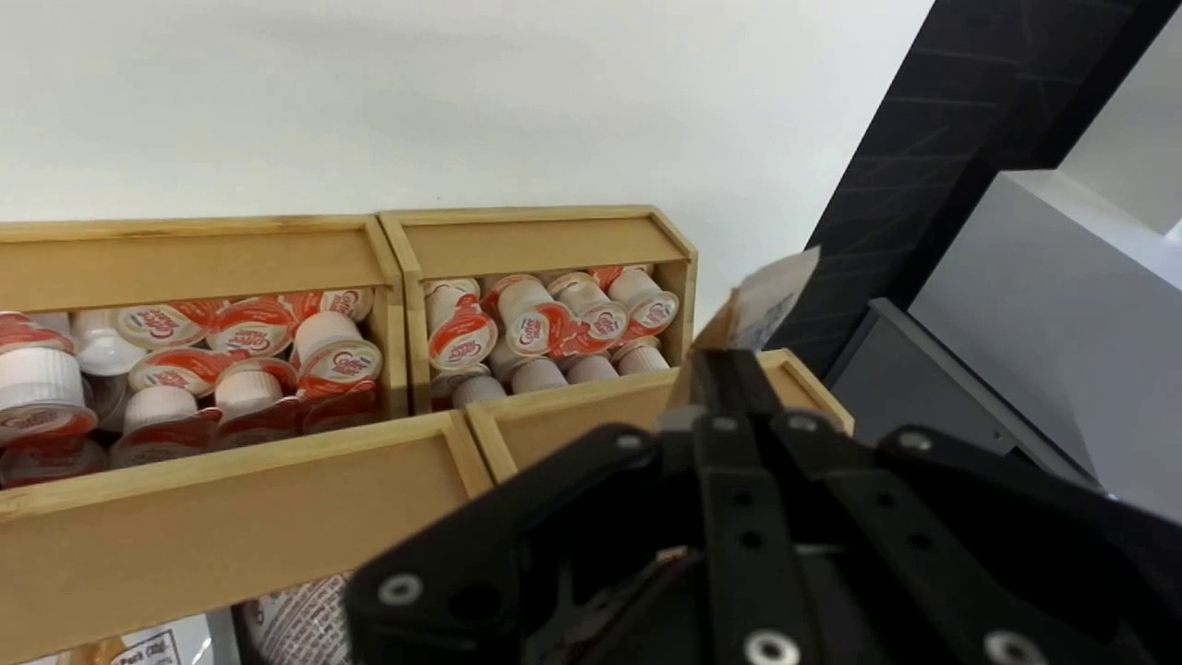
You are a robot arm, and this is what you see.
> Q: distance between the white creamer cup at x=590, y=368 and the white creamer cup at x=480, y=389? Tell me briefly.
roughly 6.2 cm
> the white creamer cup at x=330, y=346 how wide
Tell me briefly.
3.5 cm
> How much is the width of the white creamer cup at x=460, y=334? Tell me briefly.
Maybe 3.1 cm.
